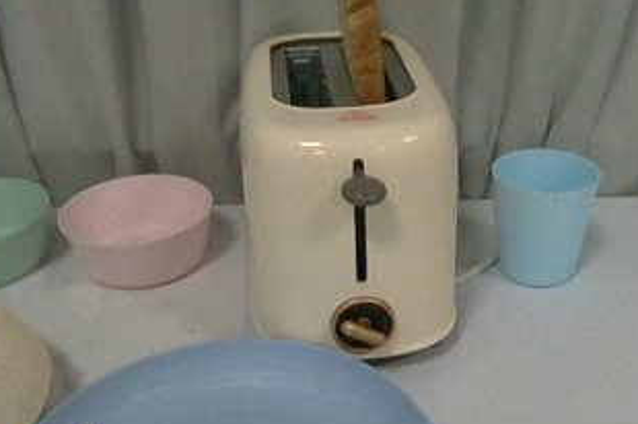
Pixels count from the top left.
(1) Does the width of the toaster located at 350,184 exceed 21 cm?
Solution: no
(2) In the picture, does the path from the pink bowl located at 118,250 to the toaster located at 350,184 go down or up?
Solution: up
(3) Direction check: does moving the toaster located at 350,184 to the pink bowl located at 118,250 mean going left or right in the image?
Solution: left
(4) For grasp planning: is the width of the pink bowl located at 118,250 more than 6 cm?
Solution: yes
